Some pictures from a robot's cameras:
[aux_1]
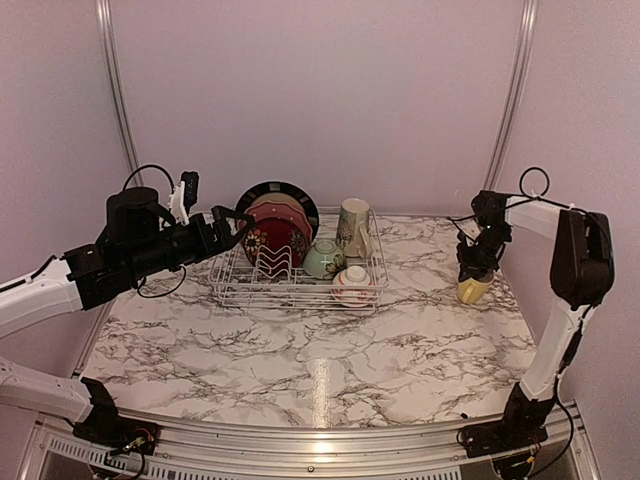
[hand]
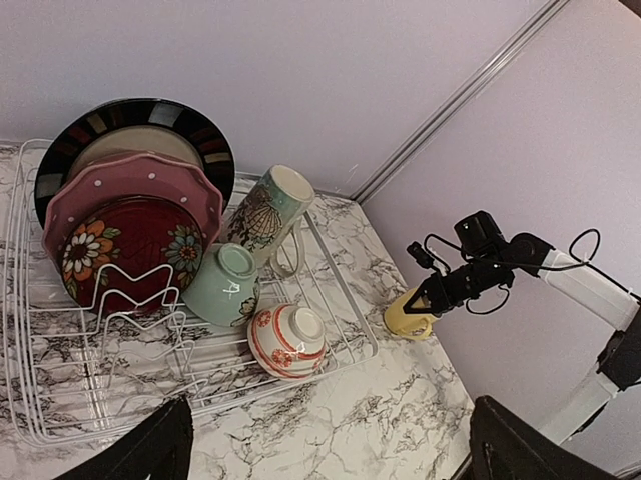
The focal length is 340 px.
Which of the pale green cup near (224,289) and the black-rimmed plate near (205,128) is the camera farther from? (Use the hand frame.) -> The pale green cup
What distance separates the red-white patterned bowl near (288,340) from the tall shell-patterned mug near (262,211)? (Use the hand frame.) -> About 172 millimetres
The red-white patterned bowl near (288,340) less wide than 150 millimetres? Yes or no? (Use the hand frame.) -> Yes
